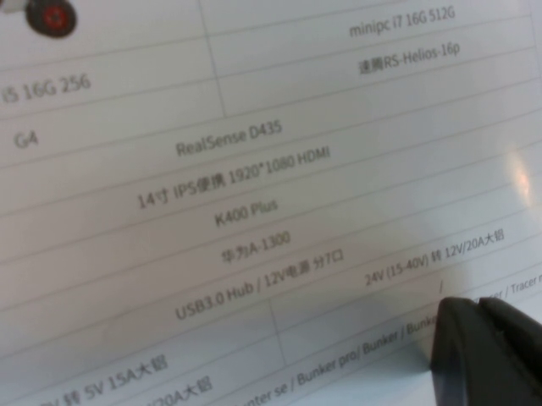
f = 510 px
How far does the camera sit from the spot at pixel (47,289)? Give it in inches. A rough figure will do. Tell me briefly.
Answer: I'd estimate 4 inches.
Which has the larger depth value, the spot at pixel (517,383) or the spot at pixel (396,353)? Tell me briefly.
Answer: The spot at pixel (396,353), by depth.
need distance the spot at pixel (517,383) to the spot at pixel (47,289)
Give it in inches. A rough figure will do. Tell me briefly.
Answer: It comes to 3 inches.
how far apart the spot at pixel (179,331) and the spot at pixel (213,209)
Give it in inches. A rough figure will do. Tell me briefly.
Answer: I'd say 1 inch.
